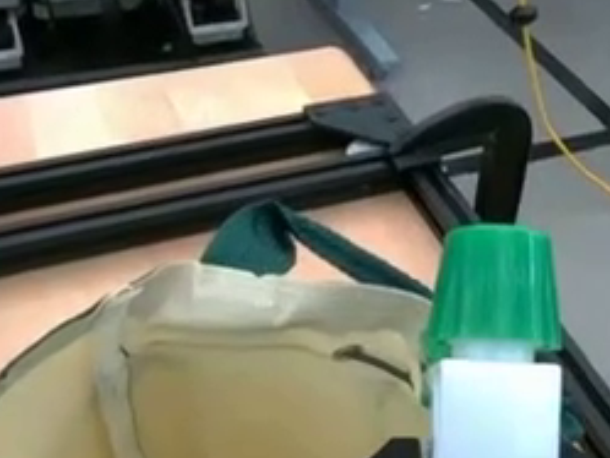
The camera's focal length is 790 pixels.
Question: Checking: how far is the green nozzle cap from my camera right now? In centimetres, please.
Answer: 9.4 cm

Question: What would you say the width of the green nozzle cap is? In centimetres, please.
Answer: 1.5 cm

